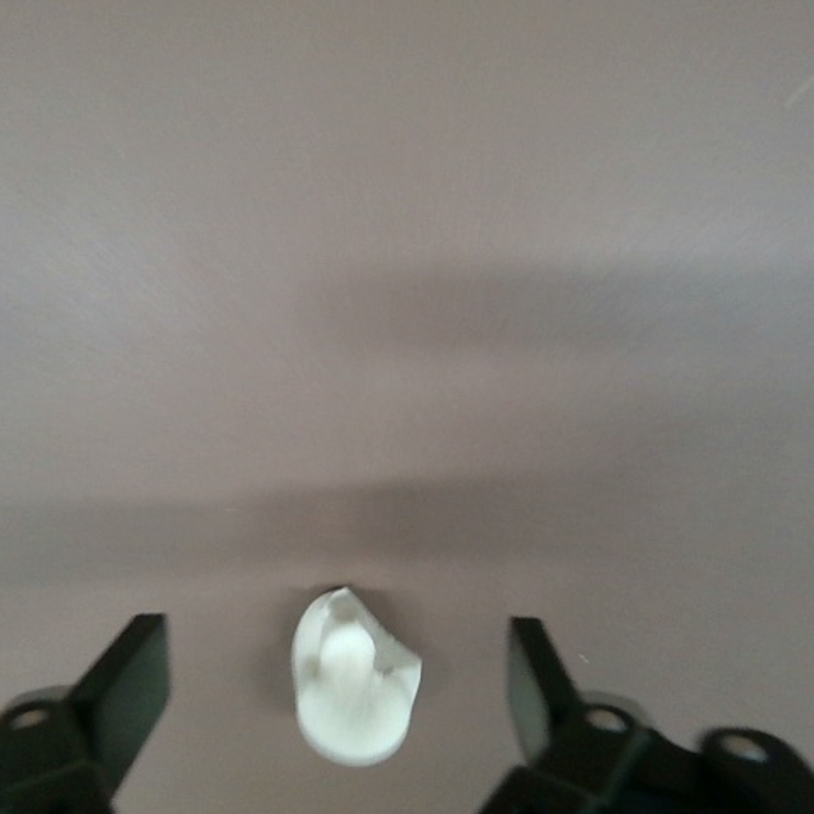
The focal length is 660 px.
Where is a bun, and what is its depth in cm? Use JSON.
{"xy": [355, 687], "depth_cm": 23.6}
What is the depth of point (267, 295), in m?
0.235
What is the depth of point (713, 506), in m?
0.266
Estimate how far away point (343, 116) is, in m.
0.228
